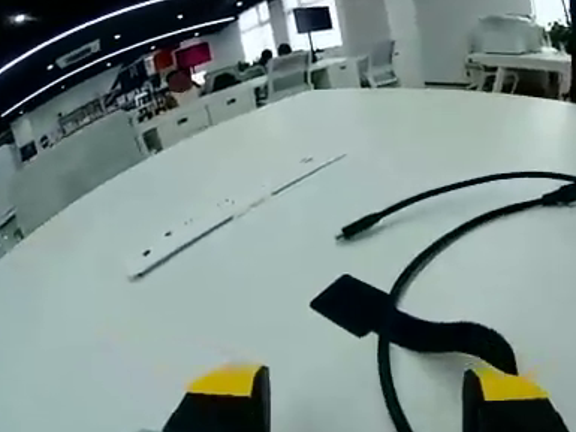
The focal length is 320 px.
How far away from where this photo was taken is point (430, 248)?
194mm

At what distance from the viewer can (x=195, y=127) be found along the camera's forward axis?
2.146 meters

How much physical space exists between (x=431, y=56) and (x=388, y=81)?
1818mm

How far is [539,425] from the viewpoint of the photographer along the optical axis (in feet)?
0.158

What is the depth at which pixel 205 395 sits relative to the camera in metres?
0.085

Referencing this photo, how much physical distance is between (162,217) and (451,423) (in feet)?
1.238

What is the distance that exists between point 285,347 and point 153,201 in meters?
0.372

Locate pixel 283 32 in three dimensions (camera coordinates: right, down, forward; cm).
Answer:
(-26.6, -363.9, 559.4)

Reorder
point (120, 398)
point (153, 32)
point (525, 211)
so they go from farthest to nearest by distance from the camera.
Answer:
point (153, 32) > point (525, 211) > point (120, 398)

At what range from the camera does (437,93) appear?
62.9 cm

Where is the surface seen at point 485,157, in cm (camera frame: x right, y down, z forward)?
(21.4, -6.6, 29.5)

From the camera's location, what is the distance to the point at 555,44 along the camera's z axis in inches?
69.40

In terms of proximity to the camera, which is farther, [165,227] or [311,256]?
[165,227]

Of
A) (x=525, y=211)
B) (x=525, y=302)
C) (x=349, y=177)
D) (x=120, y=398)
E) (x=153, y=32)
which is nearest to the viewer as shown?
(x=525, y=302)

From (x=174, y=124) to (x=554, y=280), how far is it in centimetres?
226.5

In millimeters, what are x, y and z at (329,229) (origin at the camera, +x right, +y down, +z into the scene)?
(34, 11, 257)

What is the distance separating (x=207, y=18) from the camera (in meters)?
5.635

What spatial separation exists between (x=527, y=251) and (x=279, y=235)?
196 mm

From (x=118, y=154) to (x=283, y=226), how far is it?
0.762 m

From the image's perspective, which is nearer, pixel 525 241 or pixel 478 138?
pixel 525 241

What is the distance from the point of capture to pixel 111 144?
81.4 cm

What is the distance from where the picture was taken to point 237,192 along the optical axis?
1.262ft
